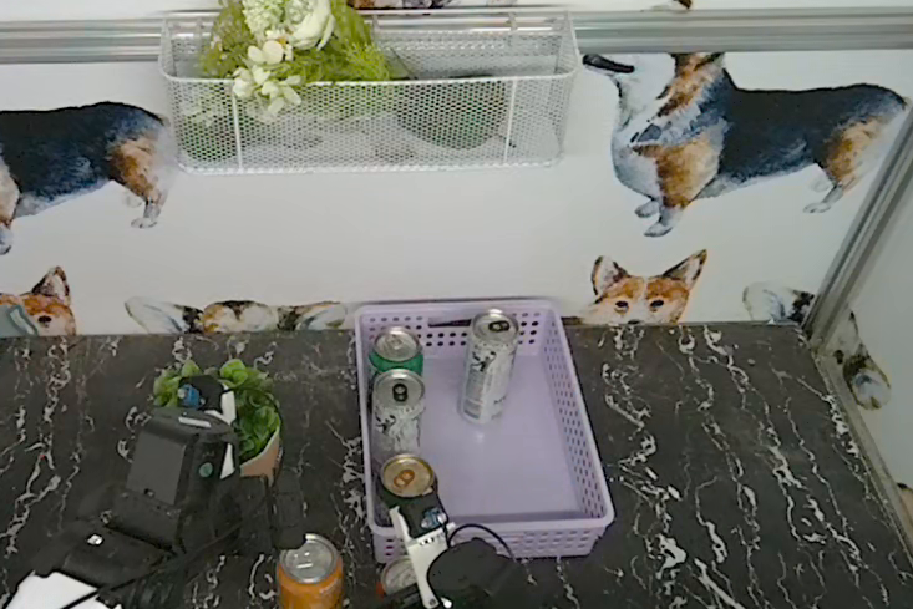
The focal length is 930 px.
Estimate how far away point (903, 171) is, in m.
1.066
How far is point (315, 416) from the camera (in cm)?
116.0
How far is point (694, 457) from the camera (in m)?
1.112
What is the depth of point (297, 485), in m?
0.761
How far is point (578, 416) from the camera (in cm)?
105.8
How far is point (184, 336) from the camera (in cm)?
125.5
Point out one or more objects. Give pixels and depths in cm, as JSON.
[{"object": "green soda can", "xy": [395, 346], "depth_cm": 107.4}]
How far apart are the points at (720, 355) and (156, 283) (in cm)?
74.6
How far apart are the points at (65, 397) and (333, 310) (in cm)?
36.9
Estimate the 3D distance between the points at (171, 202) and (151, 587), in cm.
65.4
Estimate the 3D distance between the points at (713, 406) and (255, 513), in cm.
68.6
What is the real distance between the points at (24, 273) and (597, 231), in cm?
73.1
